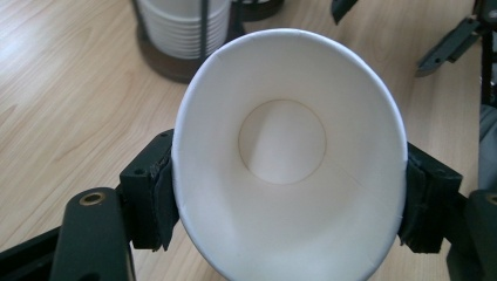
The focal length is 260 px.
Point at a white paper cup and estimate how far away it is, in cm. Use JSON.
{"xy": [291, 149], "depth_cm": 12.1}
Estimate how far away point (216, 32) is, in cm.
22.3
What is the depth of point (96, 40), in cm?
24.5
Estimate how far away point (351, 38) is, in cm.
30.1
